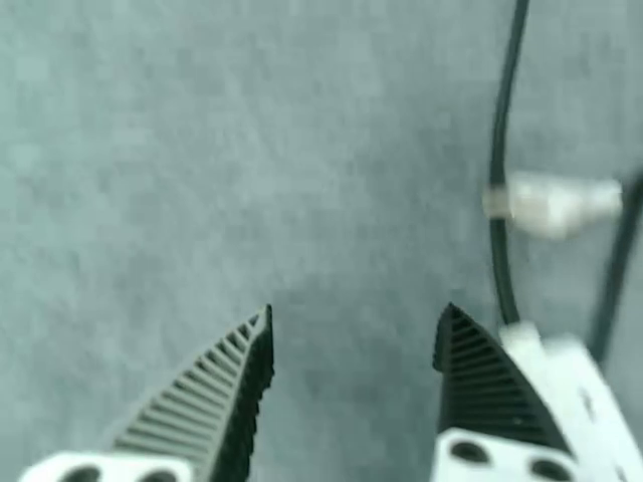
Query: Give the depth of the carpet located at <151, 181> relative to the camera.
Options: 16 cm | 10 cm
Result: 16 cm
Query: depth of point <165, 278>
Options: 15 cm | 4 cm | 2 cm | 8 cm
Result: 15 cm
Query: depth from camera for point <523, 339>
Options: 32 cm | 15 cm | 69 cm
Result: 15 cm
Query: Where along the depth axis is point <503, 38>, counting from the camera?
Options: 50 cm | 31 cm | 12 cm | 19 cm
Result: 19 cm
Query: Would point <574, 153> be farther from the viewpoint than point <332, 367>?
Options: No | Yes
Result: Yes
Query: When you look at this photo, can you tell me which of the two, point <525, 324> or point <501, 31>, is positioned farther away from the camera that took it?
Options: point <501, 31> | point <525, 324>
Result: point <501, 31>
